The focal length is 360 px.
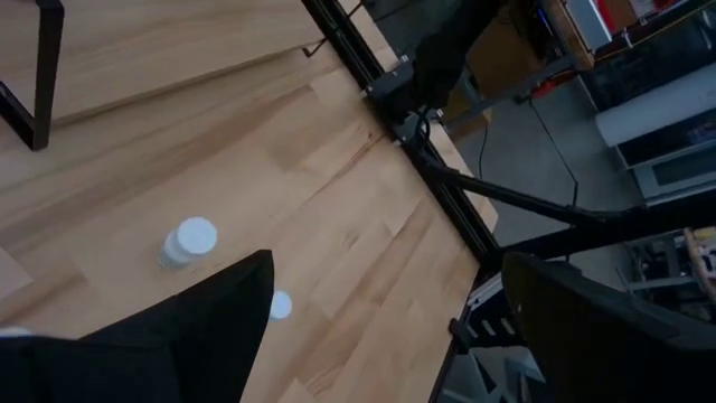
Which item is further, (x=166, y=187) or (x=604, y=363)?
(x=166, y=187)

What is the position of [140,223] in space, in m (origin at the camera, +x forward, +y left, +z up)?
(0.344, 0.210, -0.017)

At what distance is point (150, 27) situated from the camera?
37.0 centimetres

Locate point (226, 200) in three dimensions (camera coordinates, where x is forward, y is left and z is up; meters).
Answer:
(0.413, 0.153, 0.005)

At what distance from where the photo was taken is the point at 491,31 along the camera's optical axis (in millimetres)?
2114

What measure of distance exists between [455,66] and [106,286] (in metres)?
0.536

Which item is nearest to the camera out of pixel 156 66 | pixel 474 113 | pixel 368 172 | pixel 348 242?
pixel 156 66

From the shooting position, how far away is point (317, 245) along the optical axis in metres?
0.480

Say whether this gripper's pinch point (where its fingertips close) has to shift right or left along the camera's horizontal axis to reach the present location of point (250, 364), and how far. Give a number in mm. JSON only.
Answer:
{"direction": "left", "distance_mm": 37}

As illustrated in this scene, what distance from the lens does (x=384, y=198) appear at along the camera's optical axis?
0.606m

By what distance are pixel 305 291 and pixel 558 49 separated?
7.359 feet

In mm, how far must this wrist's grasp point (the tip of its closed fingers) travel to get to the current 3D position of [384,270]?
448

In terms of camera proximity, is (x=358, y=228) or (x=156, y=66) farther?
(x=358, y=228)

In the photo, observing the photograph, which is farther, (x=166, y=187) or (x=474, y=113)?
(x=474, y=113)

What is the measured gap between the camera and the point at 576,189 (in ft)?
13.452

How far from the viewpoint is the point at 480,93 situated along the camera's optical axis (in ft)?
7.627

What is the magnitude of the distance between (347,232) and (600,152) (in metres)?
5.955

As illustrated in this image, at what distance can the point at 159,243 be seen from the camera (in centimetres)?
35.0

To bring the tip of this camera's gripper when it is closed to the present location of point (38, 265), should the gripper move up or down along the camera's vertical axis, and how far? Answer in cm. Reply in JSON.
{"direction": "down", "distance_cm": 2.9}

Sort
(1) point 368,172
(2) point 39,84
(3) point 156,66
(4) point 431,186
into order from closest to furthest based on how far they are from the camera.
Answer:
(2) point 39,84, (3) point 156,66, (1) point 368,172, (4) point 431,186

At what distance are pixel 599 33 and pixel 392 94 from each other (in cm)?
166.2

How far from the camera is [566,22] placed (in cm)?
173.8

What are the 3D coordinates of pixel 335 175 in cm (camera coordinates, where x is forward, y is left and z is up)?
(54.5, 3.8, 4.5)

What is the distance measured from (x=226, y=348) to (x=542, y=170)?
425.1cm

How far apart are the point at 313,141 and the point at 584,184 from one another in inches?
190.09

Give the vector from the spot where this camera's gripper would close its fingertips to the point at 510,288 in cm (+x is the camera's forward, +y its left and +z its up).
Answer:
(-0.8, -3.2, -0.4)

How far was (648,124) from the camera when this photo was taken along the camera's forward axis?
497.0 centimetres
